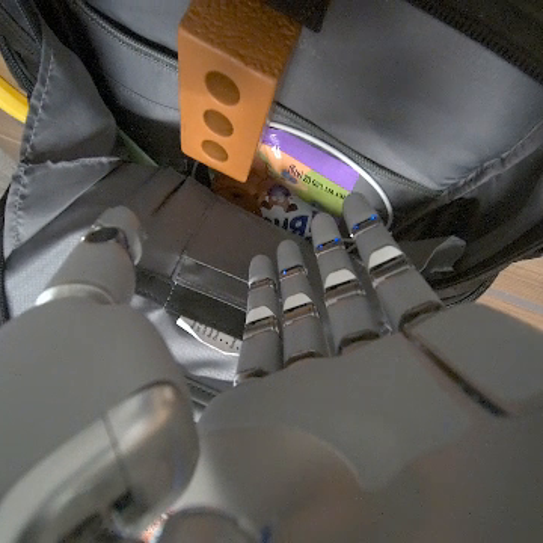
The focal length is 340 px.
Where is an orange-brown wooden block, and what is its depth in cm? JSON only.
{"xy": [237, 35], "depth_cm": 16.2}
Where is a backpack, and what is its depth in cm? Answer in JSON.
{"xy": [462, 95], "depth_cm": 15.6}
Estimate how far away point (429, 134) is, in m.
0.184
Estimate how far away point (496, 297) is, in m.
0.408
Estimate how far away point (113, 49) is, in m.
0.233
